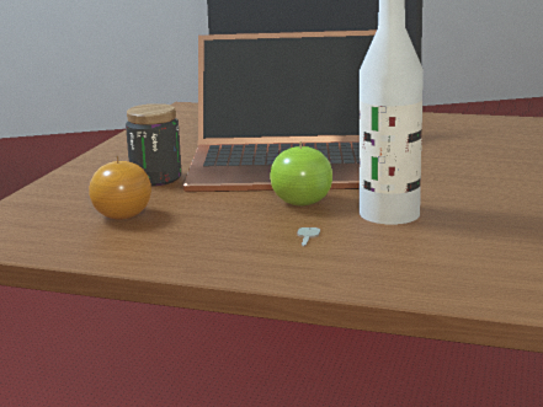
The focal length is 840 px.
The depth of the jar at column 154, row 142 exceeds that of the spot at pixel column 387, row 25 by 198 mm.
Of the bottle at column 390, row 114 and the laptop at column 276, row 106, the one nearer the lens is the bottle.
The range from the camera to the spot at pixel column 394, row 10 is 979 mm.
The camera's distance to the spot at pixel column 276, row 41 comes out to 1383 mm.
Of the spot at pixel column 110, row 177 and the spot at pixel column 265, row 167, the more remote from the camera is the spot at pixel column 265, row 167.
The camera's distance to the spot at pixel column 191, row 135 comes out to 1463 mm.
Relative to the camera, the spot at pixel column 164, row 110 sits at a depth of 1197 mm.
